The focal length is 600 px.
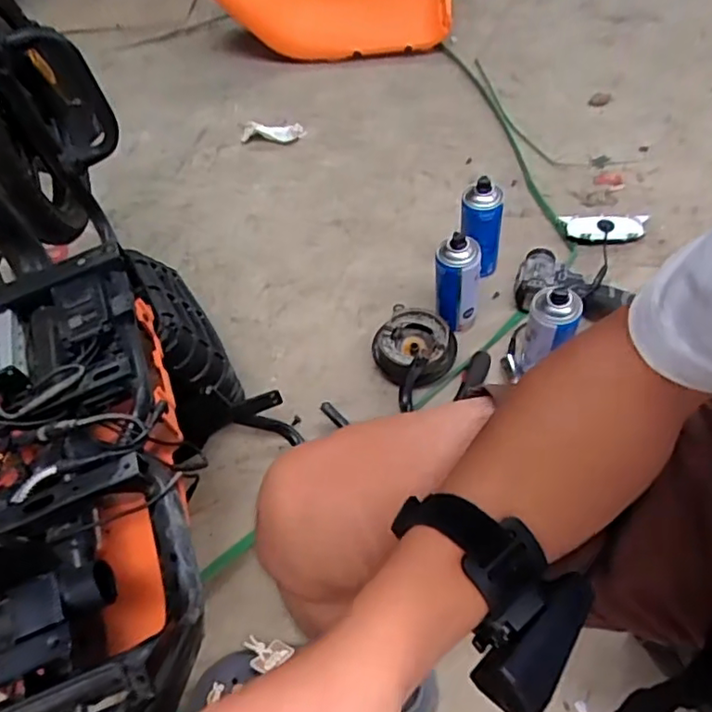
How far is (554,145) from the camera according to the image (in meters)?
1.212

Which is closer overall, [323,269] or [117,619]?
[117,619]

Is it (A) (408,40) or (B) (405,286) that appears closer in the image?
(B) (405,286)

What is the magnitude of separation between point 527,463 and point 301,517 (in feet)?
0.420

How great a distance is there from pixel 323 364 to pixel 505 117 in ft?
2.551

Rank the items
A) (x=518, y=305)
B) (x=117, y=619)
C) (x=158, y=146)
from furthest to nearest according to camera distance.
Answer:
(x=158, y=146) → (x=518, y=305) → (x=117, y=619)

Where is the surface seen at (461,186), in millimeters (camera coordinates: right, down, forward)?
(210, -338, 1189)

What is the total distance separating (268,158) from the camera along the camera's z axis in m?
1.318

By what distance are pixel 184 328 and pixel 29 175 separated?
314mm

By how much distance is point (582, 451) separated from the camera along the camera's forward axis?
0.292 metres

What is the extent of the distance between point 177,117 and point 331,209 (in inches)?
20.09

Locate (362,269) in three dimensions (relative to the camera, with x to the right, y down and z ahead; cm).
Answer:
(1.1, -15.7, 108.2)

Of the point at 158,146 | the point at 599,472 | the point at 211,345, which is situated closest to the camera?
the point at 599,472

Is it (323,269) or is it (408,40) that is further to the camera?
(408,40)

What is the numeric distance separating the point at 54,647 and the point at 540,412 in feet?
1.321

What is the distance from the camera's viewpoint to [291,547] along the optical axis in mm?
330

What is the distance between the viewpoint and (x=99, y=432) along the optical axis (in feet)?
2.018

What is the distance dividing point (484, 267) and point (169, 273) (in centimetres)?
50.8

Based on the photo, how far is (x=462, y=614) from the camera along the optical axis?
10.04 inches

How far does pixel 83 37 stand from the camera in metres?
1.731

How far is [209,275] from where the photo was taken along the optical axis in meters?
1.102

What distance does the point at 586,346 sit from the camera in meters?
0.318

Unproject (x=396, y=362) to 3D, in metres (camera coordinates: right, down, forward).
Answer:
(0.060, 0.009, 0.888)
